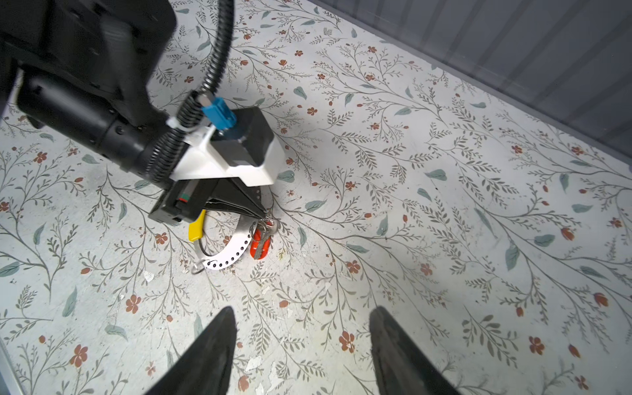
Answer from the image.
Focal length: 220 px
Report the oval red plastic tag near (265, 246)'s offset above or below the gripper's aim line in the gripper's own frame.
It's 3.9 inches down.
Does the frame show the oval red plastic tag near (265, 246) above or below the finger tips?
In the frame, the oval red plastic tag near (265, 246) is above the finger tips.
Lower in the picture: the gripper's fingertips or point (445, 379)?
In the picture, point (445, 379) appears lower than the gripper's fingertips.
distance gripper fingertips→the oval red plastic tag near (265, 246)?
Around 7.8 inches, I'd say.
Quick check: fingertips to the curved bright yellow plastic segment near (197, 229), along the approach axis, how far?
Something like 6.9 inches.
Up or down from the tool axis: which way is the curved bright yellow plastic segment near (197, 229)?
You'd move down.
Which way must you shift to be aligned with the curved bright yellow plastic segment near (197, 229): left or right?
Going by the photo, left.
